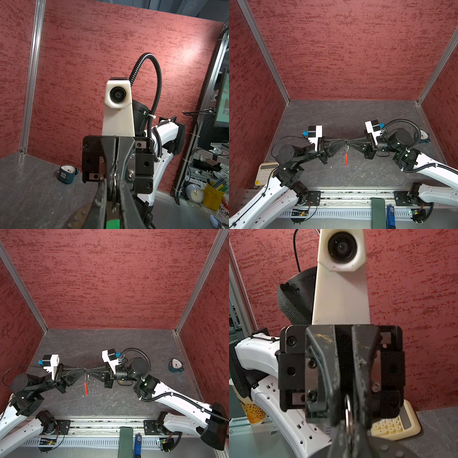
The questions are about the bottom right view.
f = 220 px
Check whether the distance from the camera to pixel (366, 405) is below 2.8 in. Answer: no
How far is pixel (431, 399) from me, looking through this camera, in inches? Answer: 29.1 in
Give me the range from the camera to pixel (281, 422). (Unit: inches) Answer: 18.0 in
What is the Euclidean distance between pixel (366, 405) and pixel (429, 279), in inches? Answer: 22.8 in
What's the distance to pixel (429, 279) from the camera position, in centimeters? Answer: 59.7 cm
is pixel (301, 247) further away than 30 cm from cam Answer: yes
